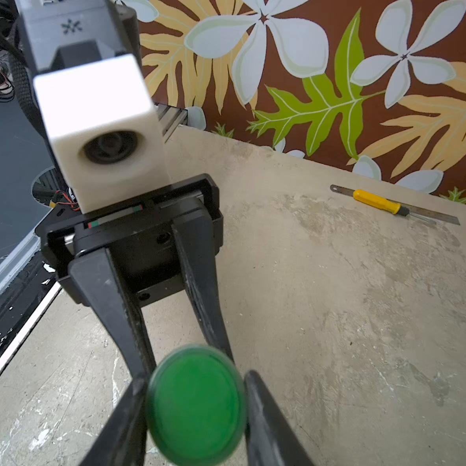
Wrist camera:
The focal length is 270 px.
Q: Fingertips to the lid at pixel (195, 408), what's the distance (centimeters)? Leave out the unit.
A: 1
